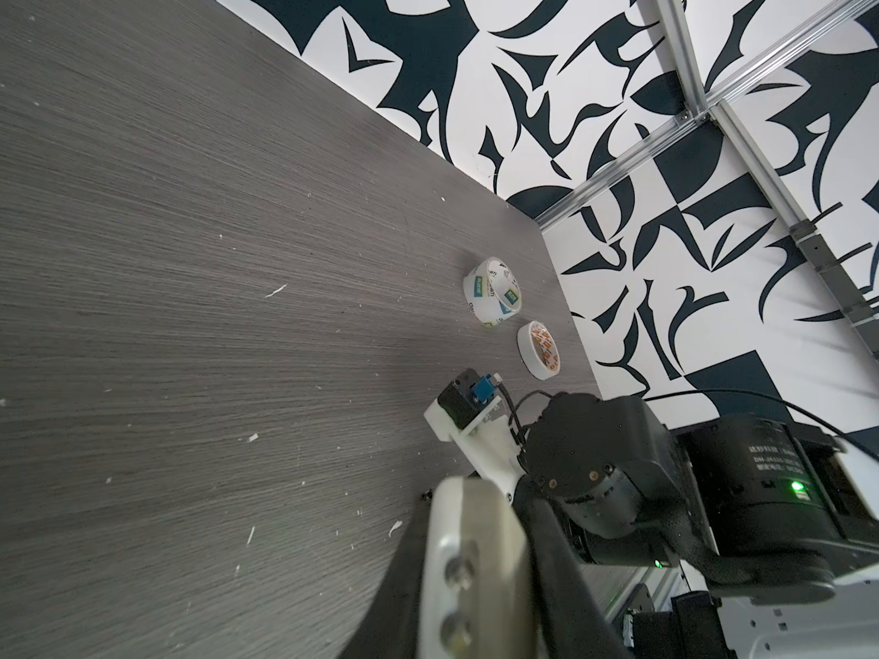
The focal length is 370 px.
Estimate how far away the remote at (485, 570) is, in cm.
6.9
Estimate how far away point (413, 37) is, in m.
0.53
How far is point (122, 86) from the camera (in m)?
0.29
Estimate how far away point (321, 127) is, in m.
0.45
